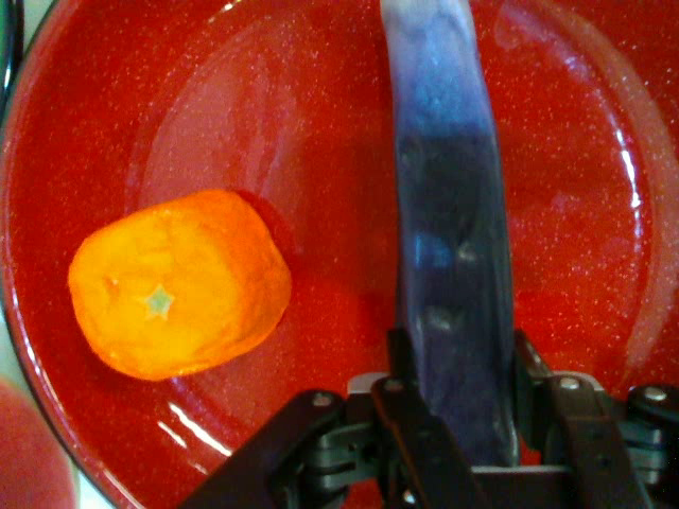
Across, is the orange bigger than 4 cm? Format: JSON
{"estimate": true}

